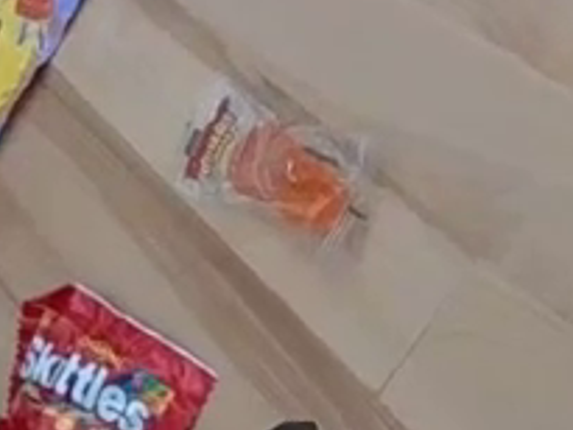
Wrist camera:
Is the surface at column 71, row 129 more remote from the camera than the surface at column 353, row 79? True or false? true
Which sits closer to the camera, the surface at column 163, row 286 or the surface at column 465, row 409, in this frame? the surface at column 465, row 409
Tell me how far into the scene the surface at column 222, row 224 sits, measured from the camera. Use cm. 28.8 cm
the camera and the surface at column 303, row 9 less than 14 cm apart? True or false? false
